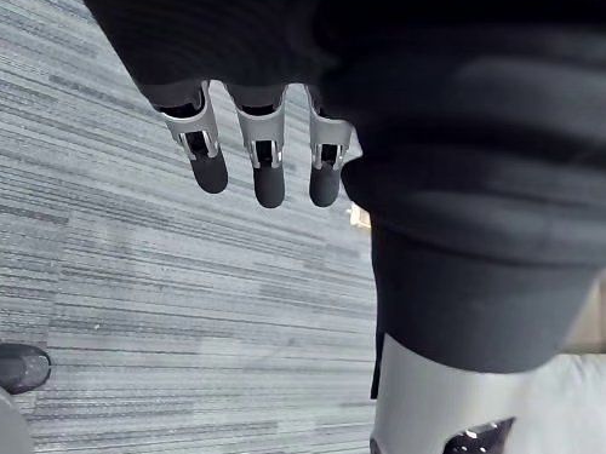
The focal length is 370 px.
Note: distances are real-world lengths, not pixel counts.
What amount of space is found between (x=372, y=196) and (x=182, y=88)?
0.218 feet

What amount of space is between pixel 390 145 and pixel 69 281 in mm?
611

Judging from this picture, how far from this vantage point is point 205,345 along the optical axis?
0.63 m

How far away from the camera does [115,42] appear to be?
8.7cm

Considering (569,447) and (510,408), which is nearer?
(510,408)

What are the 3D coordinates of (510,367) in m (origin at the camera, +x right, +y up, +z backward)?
(0.042, -0.028, -0.069)

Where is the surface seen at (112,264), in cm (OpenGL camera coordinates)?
(-28.6, -5.9, -58.8)

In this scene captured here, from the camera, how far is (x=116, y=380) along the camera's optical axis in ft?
1.86

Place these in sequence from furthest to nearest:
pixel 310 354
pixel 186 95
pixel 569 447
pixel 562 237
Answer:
1. pixel 569 447
2. pixel 310 354
3. pixel 186 95
4. pixel 562 237

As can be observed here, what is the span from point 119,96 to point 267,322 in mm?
449

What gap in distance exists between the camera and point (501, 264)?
62 mm

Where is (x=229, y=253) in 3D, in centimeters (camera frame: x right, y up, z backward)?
(-13.0, -4.9, -67.7)

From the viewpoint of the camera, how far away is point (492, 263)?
63 mm

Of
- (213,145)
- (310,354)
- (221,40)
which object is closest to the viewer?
(221,40)

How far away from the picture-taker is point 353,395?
0.76 m

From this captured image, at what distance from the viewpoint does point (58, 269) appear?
55.8cm

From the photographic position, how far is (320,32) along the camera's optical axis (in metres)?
0.07

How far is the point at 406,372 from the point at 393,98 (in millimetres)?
57

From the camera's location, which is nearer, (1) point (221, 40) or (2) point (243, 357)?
(1) point (221, 40)

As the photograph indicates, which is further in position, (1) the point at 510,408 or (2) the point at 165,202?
(2) the point at 165,202

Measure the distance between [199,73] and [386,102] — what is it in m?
0.05

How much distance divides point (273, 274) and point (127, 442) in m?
0.34

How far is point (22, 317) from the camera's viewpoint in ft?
1.75
